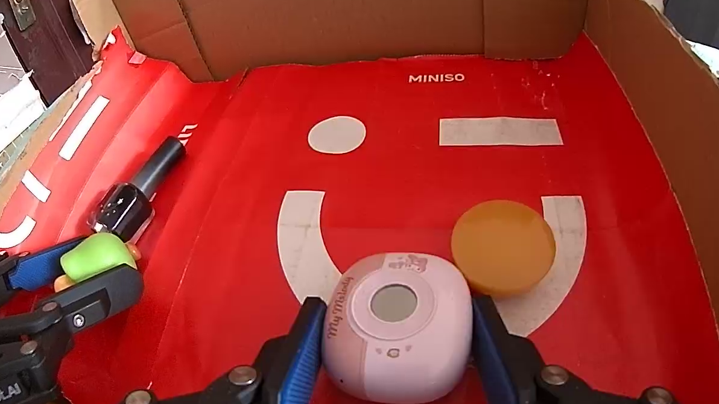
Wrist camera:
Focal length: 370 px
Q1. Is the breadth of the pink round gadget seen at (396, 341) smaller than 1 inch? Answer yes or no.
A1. no

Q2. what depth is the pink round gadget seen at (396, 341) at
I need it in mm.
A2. around 97 millimetres

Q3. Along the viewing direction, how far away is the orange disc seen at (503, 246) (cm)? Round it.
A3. around 12 centimetres

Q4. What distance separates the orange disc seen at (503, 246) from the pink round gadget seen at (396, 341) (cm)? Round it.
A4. around 5 centimetres

